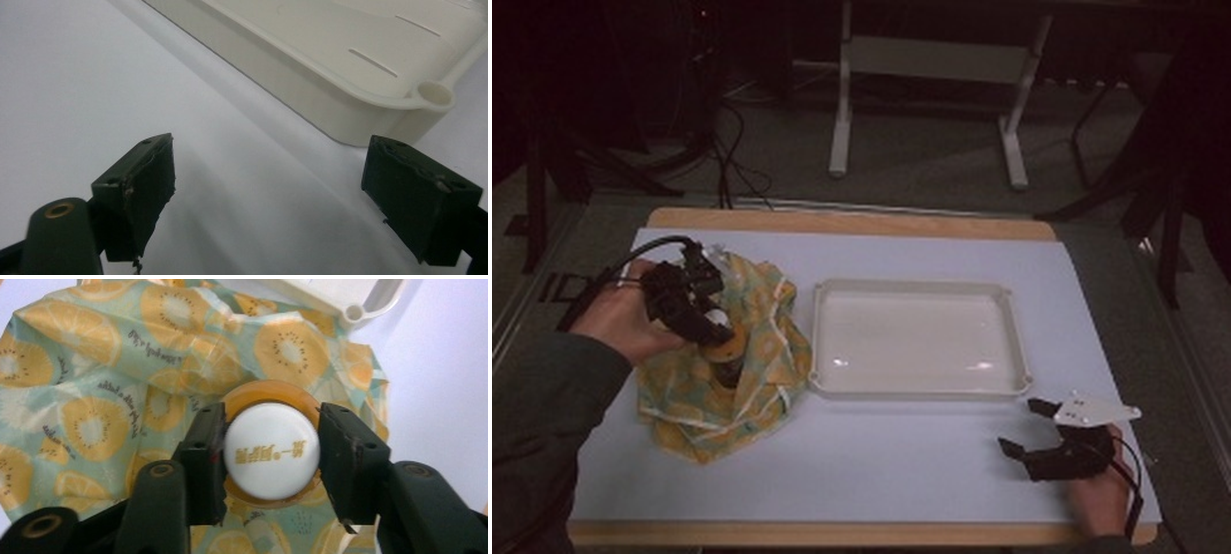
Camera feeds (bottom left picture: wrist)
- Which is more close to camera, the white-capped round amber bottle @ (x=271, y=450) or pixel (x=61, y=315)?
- the white-capped round amber bottle @ (x=271, y=450)
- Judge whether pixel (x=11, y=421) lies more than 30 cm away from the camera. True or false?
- false
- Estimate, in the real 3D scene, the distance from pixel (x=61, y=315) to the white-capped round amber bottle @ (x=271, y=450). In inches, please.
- 5.9 in
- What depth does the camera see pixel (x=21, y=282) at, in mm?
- 279 mm
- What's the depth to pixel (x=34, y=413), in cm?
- 17.6 cm
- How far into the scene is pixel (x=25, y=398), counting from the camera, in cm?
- 17.3 cm
